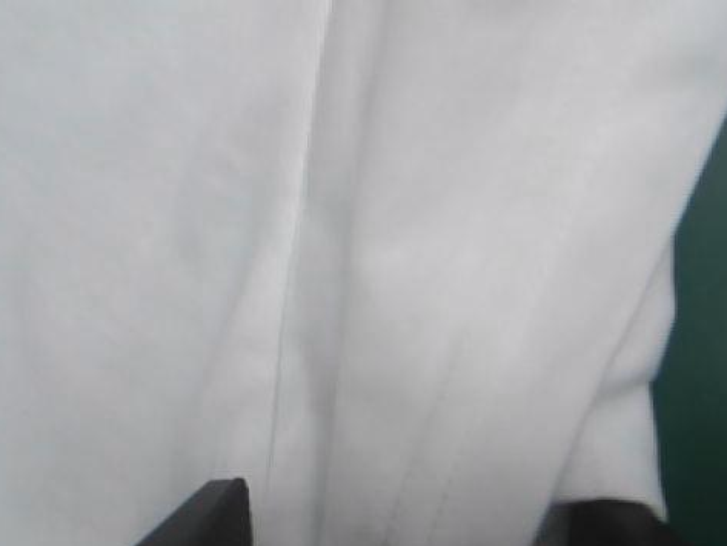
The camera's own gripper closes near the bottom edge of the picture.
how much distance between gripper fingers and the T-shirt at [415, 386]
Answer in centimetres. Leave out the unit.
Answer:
2.7
